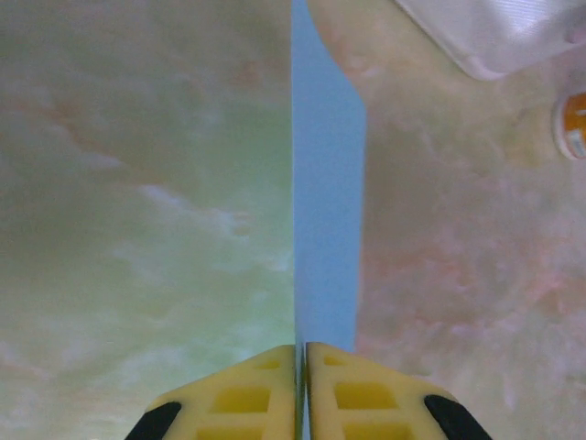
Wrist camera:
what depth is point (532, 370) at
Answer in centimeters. About 25.0 cm.
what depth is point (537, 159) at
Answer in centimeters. About 26.5 cm.
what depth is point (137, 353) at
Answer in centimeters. About 11.5 cm.
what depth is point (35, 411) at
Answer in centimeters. About 10.0 cm.
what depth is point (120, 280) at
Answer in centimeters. About 11.3 cm.
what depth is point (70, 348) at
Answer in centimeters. About 10.5 cm.
